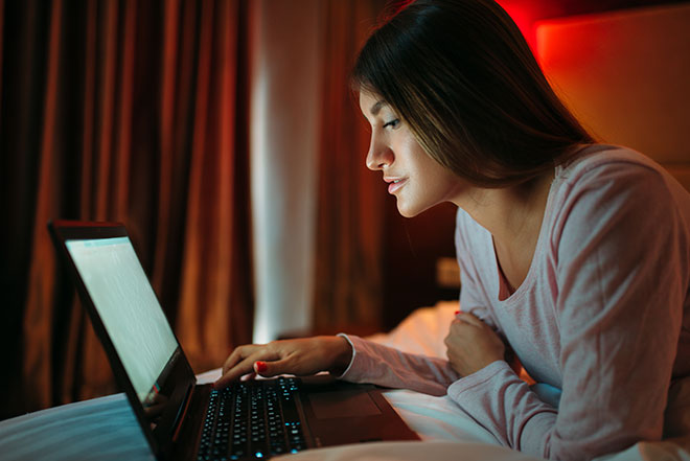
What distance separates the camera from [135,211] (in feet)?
6.64

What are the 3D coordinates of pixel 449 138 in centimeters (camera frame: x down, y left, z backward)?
(-14, -16, -80)

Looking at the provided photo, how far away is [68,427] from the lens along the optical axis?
761 mm

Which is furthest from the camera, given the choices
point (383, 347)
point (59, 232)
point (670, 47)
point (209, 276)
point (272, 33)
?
point (272, 33)

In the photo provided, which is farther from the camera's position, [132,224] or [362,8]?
[362,8]

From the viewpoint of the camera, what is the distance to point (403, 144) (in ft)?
2.88

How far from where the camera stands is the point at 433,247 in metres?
2.82

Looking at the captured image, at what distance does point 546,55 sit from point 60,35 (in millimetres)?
1815

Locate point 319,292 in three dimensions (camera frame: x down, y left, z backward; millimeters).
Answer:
(350, 145, -2920)

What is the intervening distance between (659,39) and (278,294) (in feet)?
6.95

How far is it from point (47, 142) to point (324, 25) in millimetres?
1690

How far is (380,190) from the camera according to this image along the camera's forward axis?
121 inches

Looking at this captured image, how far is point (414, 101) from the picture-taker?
81 centimetres

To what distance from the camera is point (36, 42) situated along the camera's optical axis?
64.7 inches

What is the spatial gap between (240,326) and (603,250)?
6.92 feet

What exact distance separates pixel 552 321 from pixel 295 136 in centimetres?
223

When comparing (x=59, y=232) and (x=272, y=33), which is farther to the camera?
(x=272, y=33)

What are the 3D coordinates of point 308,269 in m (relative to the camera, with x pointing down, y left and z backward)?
(0.22, 0.21, -2.98)

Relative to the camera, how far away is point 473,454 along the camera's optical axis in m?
0.56

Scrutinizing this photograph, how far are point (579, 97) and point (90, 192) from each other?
1.85 metres

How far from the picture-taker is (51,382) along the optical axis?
1742 mm

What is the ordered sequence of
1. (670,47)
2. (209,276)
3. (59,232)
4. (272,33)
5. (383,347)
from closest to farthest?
(59,232) → (383,347) → (670,47) → (209,276) → (272,33)

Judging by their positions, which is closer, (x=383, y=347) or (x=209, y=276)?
(x=383, y=347)
